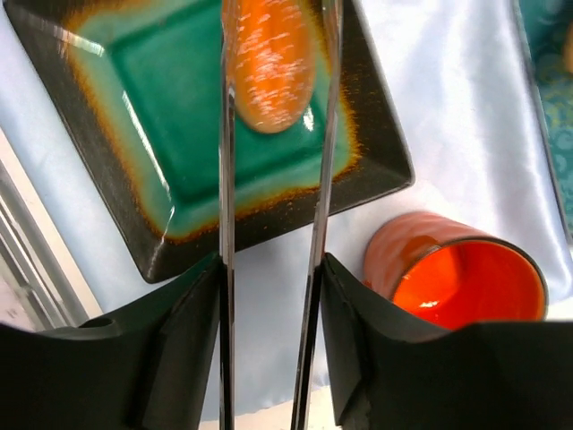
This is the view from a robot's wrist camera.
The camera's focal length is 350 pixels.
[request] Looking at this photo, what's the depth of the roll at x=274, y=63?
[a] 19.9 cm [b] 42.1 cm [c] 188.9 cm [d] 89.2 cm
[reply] a
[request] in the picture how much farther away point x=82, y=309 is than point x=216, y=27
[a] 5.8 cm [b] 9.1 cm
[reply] a
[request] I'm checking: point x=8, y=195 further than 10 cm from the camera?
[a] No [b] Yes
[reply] b
